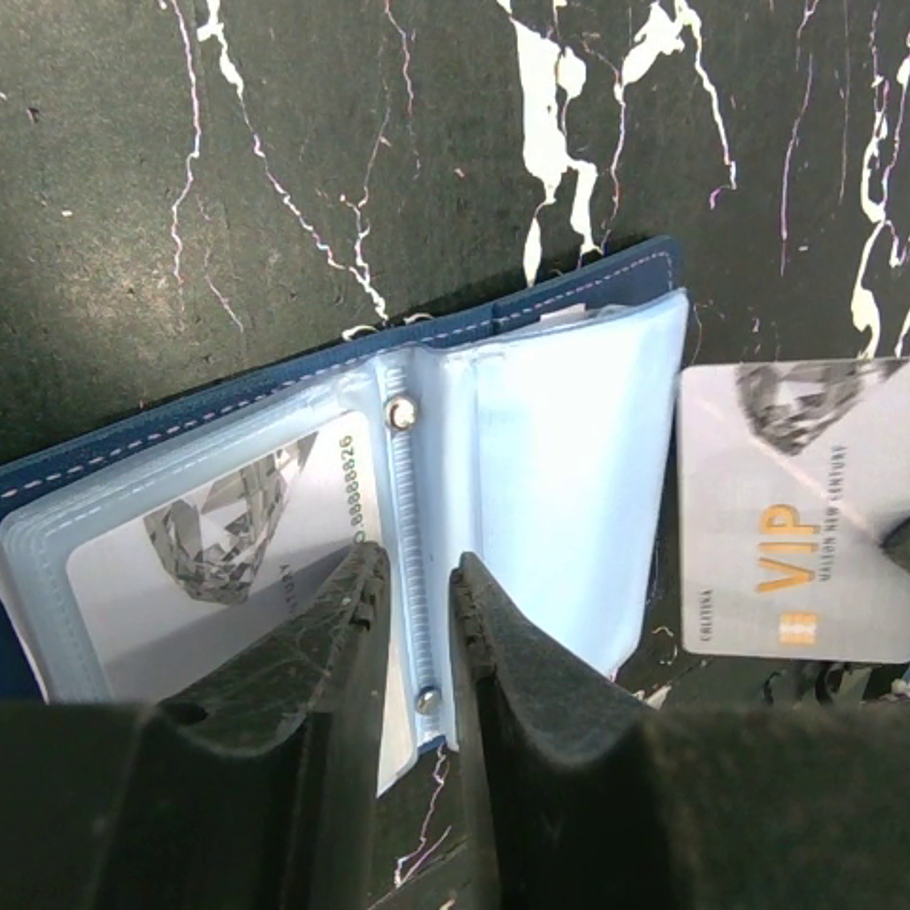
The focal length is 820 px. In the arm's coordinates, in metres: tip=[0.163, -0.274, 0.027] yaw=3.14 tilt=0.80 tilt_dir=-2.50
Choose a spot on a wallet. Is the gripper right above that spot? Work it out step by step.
Wallet: pixel (455, 436)
Where the gripper would land: (395, 547)
Offset right in the picture: about 0.009 m
Offset up in the picture: about 0.022 m
Picture right, in the arm's axes = (cos(yaw), sin(yaw)) = (cos(3.14), sin(3.14)) = (-1.000, 0.002)
Picture up, in the arm's axes = (-sin(yaw), cos(yaw)) = (-0.002, -1.000)
Move = offset right * picture right + offset up * picture up = 0.009 * (-1.000, 0.002) + 0.022 * (-0.002, -1.000) = (-0.009, -0.022) m
Target = tip + move = (0.163, -0.274) + (-0.009, -0.022) = (0.154, -0.296) m
Length of the move = sqrt((-0.009)^2 + (-0.022)^2) = 0.024 m
Lined up (within 0.02 m)? 0.024 >= 0.02, so no
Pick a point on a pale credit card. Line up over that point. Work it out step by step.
Pale credit card: pixel (818, 440)
Where the gripper would land: (395, 547)
Offset right in the picture: about 0.082 m
Offset up in the picture: about 0.011 m
Picture right, in the arm's axes = (cos(yaw), sin(yaw)) = (cos(3.14), sin(3.14)) = (-1.000, 0.002)
Picture up, in the arm's axes = (-sin(yaw), cos(yaw)) = (-0.002, -1.000)
Move = offset right * picture right + offset up * picture up = 0.082 * (-1.000, 0.002) + 0.011 * (-0.002, -1.000) = (-0.082, -0.011) m
Target = tip + move = (0.163, -0.274) + (-0.082, -0.011) = (0.081, -0.285) m
Length of the move = sqrt((-0.082)^2 + (-0.011)^2) = 0.083 m
Lined up already (within 0.02 m)? 0.083 >= 0.02, so no
